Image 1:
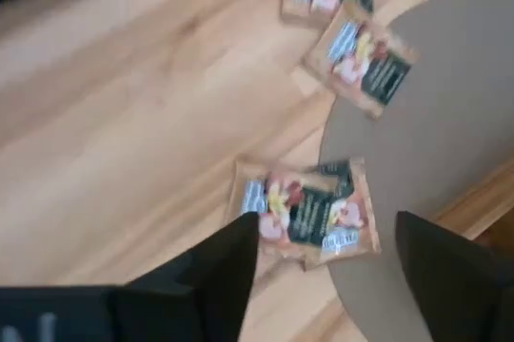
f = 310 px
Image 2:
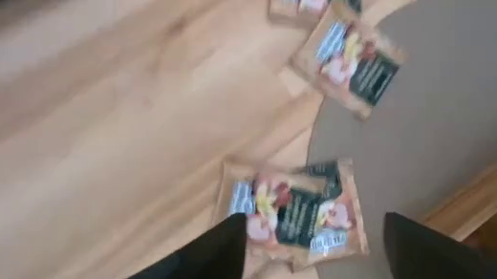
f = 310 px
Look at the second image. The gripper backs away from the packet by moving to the left.
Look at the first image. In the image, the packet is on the right.
